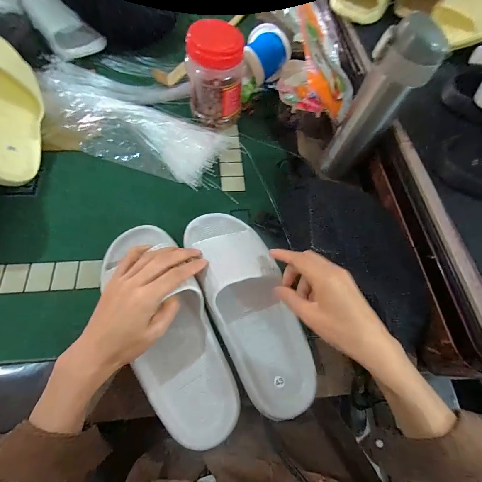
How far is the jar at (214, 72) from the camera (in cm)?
44.2
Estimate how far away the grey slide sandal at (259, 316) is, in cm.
33.9
